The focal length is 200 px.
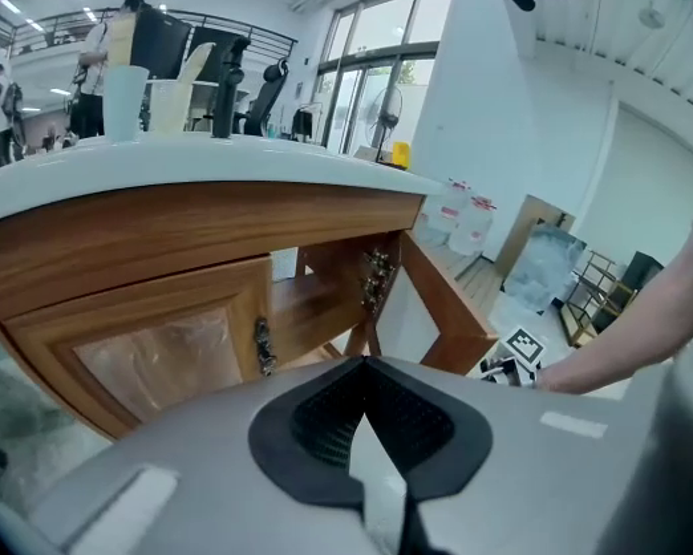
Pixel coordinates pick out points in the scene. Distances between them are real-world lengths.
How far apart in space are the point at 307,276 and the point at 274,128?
17.108ft

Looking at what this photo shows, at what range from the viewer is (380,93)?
9.092 ft

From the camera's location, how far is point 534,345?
233 millimetres

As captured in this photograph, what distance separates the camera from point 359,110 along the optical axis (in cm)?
321.8

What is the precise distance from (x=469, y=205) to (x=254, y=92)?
6545 mm

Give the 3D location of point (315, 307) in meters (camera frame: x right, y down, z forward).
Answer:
(-0.078, 0.075, 0.501)

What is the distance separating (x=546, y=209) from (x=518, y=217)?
12.86 inches

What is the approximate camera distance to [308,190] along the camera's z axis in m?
0.179

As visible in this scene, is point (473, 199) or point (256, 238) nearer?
point (256, 238)

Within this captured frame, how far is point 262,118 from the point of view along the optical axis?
1.113m

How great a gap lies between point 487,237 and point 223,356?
8.823 feet

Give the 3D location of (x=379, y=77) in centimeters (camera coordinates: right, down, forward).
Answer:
(54.3, -371.1, 270.1)

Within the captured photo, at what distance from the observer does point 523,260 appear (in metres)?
1.460

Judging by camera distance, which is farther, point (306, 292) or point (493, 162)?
point (493, 162)

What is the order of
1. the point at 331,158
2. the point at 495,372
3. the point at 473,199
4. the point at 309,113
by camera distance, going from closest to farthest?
the point at 331,158, the point at 495,372, the point at 473,199, the point at 309,113

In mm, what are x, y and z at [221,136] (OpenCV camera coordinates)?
(-254, -274, 311)

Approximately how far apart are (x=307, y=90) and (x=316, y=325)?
580.8 cm

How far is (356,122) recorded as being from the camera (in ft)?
11.006

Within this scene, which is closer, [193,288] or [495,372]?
[193,288]

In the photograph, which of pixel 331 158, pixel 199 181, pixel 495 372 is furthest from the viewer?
pixel 495 372

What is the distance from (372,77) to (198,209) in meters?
4.647

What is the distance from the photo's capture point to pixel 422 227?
1909 mm

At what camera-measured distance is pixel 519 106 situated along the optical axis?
132.0 cm
